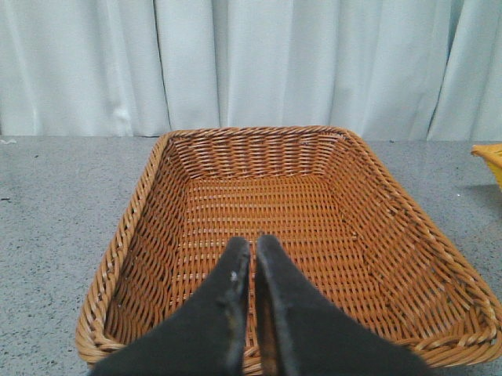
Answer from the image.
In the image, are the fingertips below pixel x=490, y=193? Yes
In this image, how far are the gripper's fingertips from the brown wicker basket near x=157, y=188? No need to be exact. Around 280 millimetres
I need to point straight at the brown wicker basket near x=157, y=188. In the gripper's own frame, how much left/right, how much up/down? Left by 89 millimetres; down by 76 millimetres
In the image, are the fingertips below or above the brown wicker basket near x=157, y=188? Below
